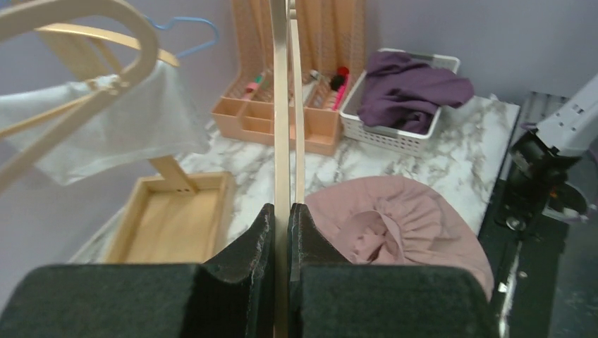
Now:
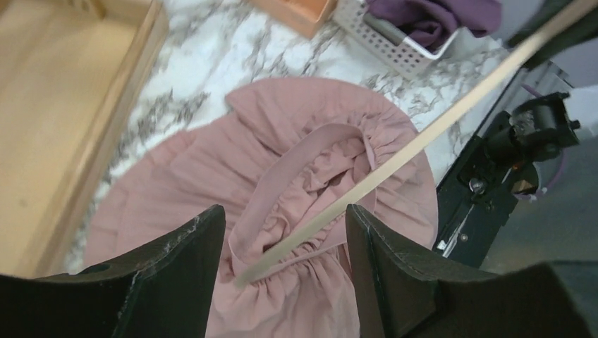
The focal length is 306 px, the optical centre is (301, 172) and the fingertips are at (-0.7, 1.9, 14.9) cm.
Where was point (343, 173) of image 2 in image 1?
[379, 248]
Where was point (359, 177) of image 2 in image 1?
[392, 247]
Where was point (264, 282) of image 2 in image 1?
out of view
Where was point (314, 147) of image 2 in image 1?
[352, 234]
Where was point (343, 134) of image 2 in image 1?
[370, 218]
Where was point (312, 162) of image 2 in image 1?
[353, 246]
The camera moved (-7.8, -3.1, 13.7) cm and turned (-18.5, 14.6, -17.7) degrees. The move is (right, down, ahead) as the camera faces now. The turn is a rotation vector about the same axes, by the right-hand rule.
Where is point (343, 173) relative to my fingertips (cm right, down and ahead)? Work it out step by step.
In image 1: (379, 248)
Lens distortion: small
With the camera's turn undone = (379, 248) rotated by (18.5, -14.6, 17.7) degrees = (288, 155)
Shift in x = 288 − 343 = -55 px
Pixels from centre = 288 − 301 = -13 px
Depth = (focal length × move right − pixels from centre × move ahead) / shift = (306 × (-7.8) − (-13) × 13.7) / (-55) = (-2386.8 − (-178.1)) / (-55) = -2208.7 / (-55) = 40.2 cm
Right of the camera = (x − centre x) × depth / focal length = (343 − 301) × 40.2 / 306 = 5.5 cm
Down from the camera = (y − centre y) × depth / focal length = (173 − 172) × 40.2 / 306 = 0.1 cm
From the fingertips = (right, down, depth) − fingertips = (5.5, 0.1, 40.2) − (-0.7, 1.9, 14.9) = (6.2, -1.8, 25.3) cm
Would closing now pinch that exact spot? no
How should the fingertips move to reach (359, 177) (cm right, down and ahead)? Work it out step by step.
In image 1: (392, 247)
Lens distortion: small
With the camera's turn undone = (392, 247) rotated by (18.5, -14.6, 17.7) degrees = (300, 158)
Shift in x = 300 − 359 = -59 px
Pixels from centre = 300 − 301 = -1 px
Depth = (focal length × move right − pixels from centre × move ahead) / shift = (306 × (-7.8) − (-1) × 13.7) / (-59) = (-2386.8 − (-13.7)) / (-59) = -2373.1 / (-59) = 40.2 cm
Right of the camera = (x − centre x) × depth / focal length = (359 − 301) × 40.2 / 306 = 7.6 cm
Down from the camera = (y − centre y) × depth / focal length = (177 − 172) × 40.2 / 306 = 0.7 cm
From the fingertips = (right, down, depth) − fingertips = (7.6, 0.7, 40.2) − (-0.7, 1.9, 14.9) = (8.3, -1.2, 25.3) cm
Would closing now pinch that exact spot? no
